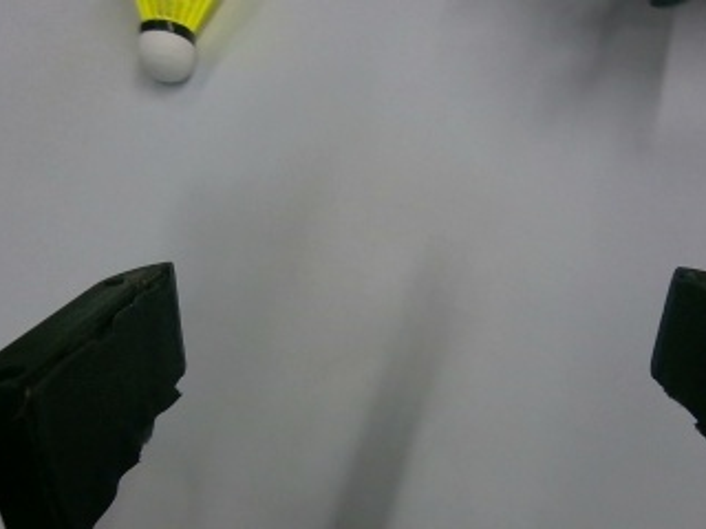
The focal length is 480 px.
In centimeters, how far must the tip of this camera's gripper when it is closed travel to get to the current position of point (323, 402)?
10.1

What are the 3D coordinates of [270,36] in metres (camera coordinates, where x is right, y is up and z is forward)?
(-0.046, 0.127, 0.267)

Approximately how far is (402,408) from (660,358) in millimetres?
124

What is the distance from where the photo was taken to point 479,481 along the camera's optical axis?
7.36 inches

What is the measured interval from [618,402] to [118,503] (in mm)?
205

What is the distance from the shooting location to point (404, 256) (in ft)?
0.72

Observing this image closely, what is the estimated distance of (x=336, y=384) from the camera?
0.20 meters

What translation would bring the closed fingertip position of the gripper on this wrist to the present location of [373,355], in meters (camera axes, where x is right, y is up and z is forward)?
(-0.005, -0.031, 0.091)

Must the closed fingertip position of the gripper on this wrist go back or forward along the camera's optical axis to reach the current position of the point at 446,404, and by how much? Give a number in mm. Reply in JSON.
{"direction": "forward", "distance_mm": 84}

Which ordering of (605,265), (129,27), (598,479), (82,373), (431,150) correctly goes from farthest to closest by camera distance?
(129,27) → (431,150) → (605,265) → (598,479) → (82,373)

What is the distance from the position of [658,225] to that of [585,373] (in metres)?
0.09

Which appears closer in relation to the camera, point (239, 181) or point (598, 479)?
point (598, 479)

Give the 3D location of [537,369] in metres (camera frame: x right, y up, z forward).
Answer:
(0.080, -0.045, 0.203)

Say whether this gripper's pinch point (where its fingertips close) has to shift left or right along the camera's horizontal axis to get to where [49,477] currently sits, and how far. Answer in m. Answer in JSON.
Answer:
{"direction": "left", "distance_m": 0.052}

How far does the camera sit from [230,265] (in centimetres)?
21.8

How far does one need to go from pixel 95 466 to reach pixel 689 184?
275 millimetres

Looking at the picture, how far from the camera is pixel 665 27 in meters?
0.27

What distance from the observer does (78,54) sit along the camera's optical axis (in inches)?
10.28

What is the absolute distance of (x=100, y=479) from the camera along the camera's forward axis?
0.224ft

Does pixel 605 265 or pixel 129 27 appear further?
pixel 129 27

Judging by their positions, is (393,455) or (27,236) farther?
(27,236)

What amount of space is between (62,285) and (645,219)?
273mm

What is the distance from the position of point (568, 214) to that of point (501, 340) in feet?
0.24

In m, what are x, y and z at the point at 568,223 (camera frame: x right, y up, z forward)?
(0.104, 0.020, 0.227)

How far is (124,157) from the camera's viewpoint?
0.780 ft

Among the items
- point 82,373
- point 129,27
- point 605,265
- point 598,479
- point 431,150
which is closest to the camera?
point 82,373

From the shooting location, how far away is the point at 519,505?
0.604 ft
